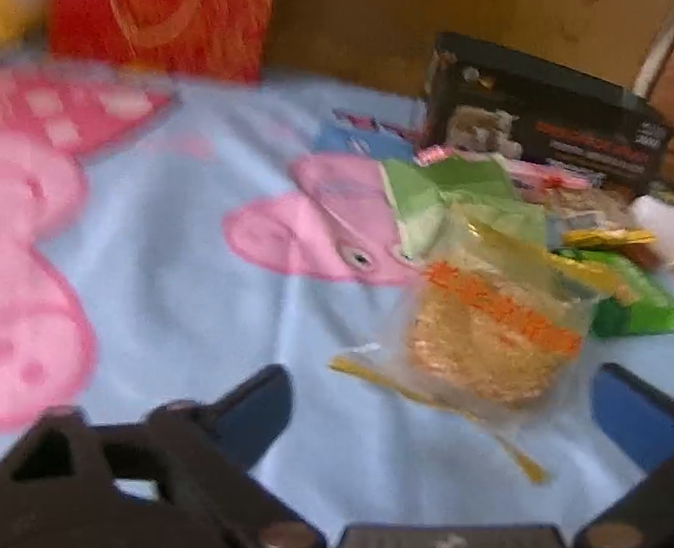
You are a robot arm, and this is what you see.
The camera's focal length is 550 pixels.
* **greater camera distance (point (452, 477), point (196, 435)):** point (452, 477)
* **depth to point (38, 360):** 19.7 cm
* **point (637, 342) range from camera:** 27.3 cm
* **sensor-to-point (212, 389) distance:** 20.8 cm
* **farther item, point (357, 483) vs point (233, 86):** point (233, 86)
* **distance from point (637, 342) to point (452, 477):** 15.1 cm
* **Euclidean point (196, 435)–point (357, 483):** 11.2 cm
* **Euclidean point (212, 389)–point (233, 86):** 32.4 cm
